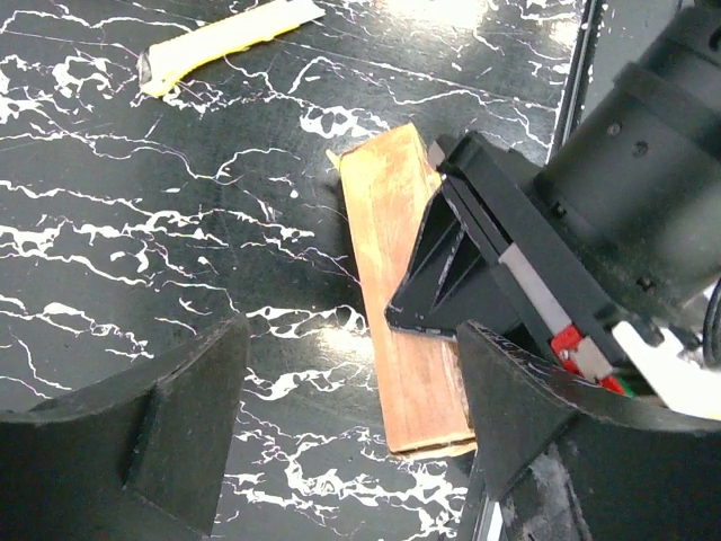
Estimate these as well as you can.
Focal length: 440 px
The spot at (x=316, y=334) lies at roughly 36.3 cm from the camera.
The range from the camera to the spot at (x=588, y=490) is 6.8 cm.
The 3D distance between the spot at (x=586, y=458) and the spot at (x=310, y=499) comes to 35.9 cm.
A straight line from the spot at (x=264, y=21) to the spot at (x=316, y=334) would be 24.5 cm long.
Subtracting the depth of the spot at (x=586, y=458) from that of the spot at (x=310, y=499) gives 30.8 cm.
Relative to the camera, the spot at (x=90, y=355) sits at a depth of 35.5 cm.
